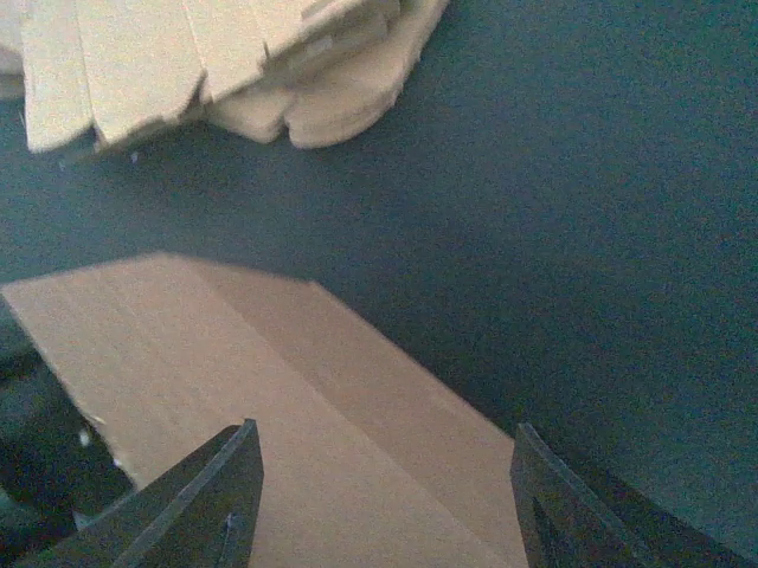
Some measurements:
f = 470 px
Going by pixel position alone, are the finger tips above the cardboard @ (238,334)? No.
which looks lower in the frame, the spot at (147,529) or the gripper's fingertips The spot at (147,529).
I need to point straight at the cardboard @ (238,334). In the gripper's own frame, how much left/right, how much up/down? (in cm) Left 5.7 cm, down 2.5 cm.
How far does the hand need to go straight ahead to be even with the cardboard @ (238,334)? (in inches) 3.2 in.
